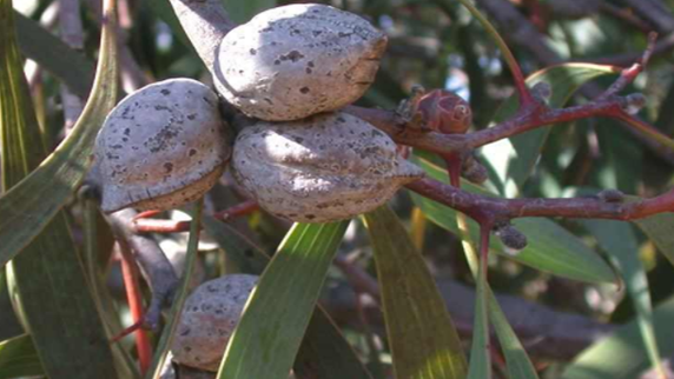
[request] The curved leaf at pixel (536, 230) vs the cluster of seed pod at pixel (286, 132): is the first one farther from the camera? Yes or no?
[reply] Yes.
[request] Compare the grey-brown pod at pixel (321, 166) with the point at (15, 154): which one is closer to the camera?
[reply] The grey-brown pod at pixel (321, 166).
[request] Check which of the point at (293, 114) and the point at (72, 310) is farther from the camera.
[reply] The point at (72, 310).
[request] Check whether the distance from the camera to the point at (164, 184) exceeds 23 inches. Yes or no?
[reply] No.
